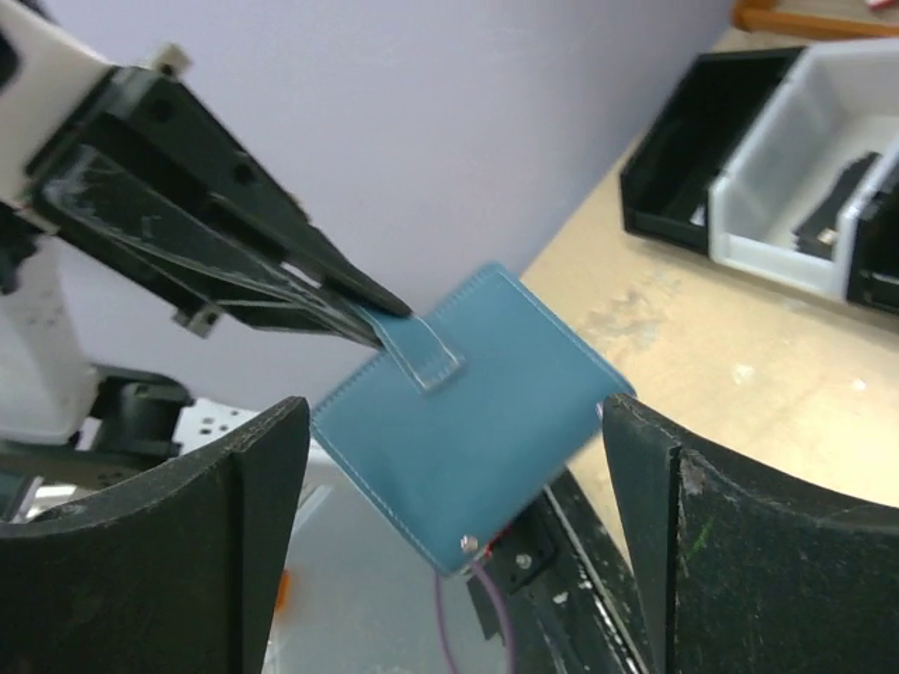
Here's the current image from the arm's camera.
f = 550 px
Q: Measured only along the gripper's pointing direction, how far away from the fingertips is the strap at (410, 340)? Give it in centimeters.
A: About 5.6 centimeters.
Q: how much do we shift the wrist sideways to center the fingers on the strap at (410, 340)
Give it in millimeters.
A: 18 millimeters left, more or less.
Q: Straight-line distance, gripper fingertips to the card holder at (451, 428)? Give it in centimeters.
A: roughly 6.4 centimeters
